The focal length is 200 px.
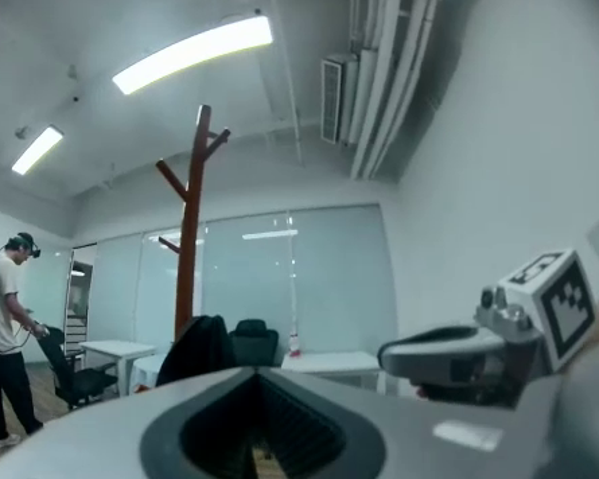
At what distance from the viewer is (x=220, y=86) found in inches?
76.95

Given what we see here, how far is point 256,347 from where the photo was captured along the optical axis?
1.77 m

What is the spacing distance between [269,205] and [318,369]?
1.99 m

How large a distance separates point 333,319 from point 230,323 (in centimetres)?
116.5

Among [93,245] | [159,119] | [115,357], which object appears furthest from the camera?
[93,245]

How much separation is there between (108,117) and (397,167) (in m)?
3.78

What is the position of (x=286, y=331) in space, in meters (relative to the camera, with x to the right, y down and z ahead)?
(-0.120, 1.004, 2.078)

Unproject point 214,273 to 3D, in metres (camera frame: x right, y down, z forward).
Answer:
(-1.033, 0.409, 2.313)

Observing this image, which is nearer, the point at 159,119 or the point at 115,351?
the point at 115,351

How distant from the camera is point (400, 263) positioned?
237.9 cm

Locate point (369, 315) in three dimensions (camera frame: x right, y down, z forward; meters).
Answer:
(0.800, 0.813, 2.164)

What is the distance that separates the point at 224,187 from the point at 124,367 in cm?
259.4

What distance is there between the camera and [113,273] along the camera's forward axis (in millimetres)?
2306

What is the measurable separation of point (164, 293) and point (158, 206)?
4.617 feet

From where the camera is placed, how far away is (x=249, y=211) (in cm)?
261.1

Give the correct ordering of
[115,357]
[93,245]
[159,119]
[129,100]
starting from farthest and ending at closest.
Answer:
[93,245], [159,119], [129,100], [115,357]

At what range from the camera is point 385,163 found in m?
2.89

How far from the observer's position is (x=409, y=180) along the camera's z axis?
244.5cm

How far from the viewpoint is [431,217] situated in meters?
2.04

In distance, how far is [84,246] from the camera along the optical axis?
2514 millimetres

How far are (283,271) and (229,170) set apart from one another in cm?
171.4

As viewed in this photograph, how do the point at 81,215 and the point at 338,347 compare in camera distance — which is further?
the point at 81,215

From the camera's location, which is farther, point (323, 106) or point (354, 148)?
point (354, 148)
